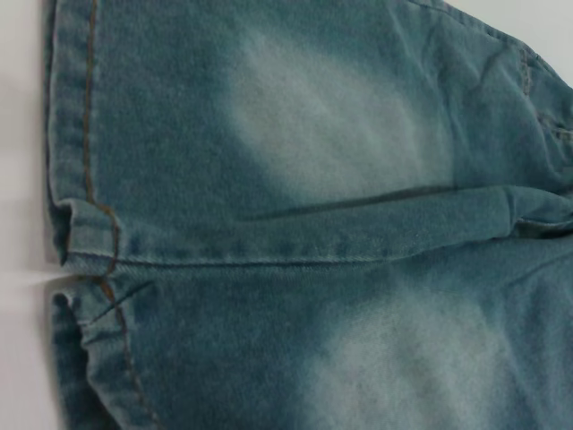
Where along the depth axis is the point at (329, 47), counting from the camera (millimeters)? Estimated at 319 mm.
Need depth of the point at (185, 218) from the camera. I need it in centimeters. About 22.5 cm from the camera.
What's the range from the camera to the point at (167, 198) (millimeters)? 223 mm or so.
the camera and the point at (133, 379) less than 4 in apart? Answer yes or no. no
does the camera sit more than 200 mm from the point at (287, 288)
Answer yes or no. yes
